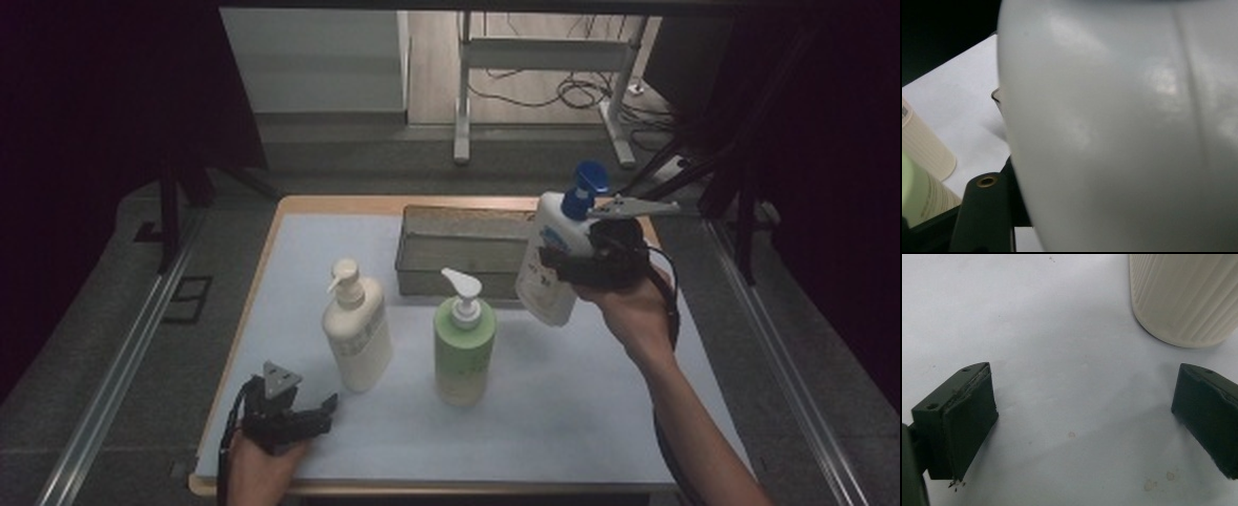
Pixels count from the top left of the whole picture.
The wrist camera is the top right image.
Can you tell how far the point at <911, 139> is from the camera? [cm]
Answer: 27.8 centimetres.
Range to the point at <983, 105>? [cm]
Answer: 44.1 centimetres.
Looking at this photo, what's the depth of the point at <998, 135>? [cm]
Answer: 39.3 centimetres.
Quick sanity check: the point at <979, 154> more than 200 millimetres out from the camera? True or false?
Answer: True.
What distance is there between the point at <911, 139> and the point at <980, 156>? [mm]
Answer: 105 millimetres.
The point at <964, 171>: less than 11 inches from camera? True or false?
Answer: False.
